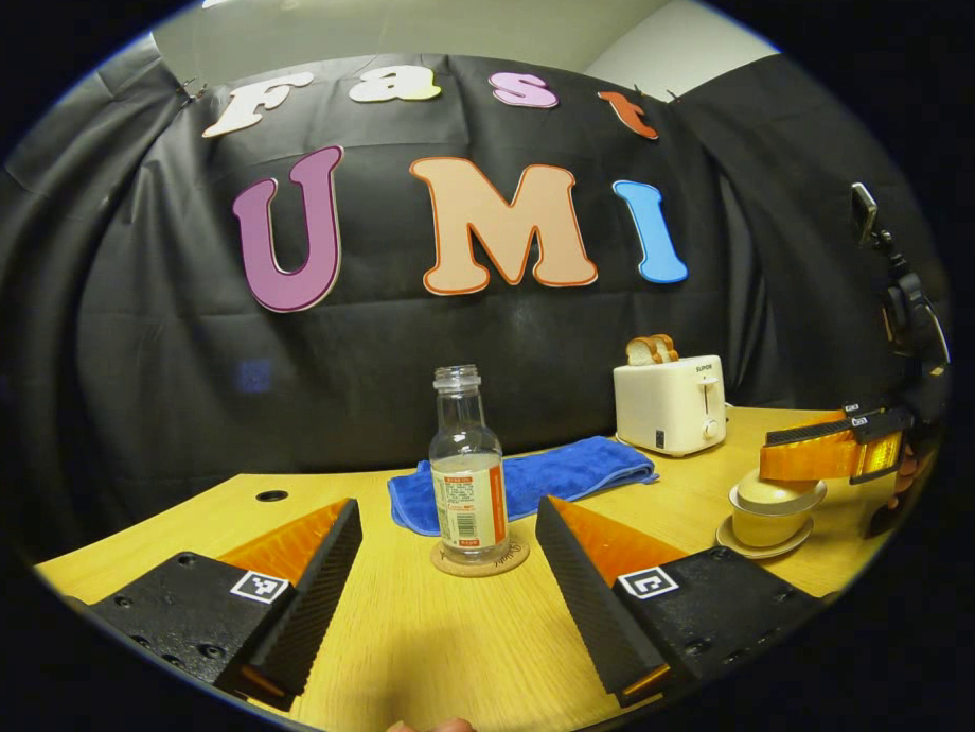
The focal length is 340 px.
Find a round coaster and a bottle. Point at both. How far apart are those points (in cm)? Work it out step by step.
Round coaster: pixel (473, 571), depth ≈ 23.2 cm
Bottle: pixel (463, 449), depth ≈ 24.1 cm
Difference in the image plane ≈ 12.9 cm
Depth difference = 24.1 - 23.2 = 0.9 cm
Distance = √(difference in the image plane² + depth difference²) = √(12.9² + 0.9²) = 12.9 cm
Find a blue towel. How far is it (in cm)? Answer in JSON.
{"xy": [590, 465], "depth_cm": 40.3}
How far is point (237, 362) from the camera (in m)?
0.52
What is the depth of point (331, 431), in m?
0.55
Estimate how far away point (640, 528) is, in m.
0.25
